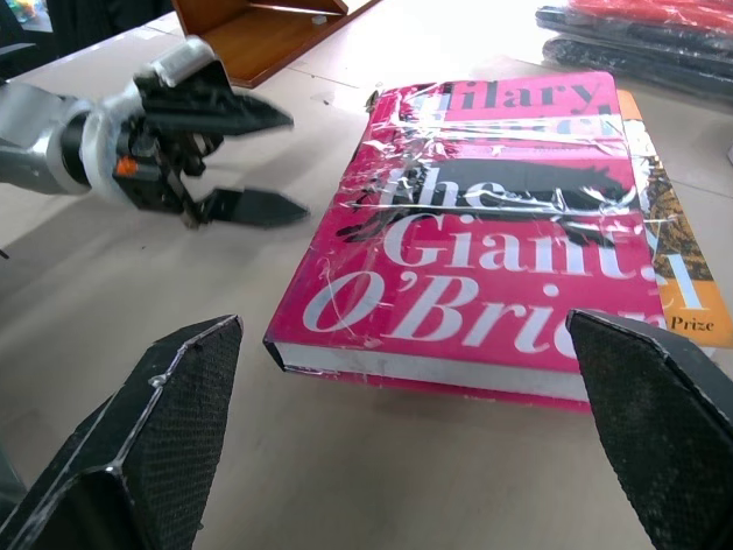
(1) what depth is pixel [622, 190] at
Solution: 20.9 centimeters
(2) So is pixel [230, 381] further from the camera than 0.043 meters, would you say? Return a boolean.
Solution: True
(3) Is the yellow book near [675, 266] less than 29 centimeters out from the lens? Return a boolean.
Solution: True
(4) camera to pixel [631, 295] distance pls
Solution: 17.3 centimeters
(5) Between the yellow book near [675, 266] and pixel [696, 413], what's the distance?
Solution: 15.1 centimeters
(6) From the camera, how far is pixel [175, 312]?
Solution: 26.8 centimeters
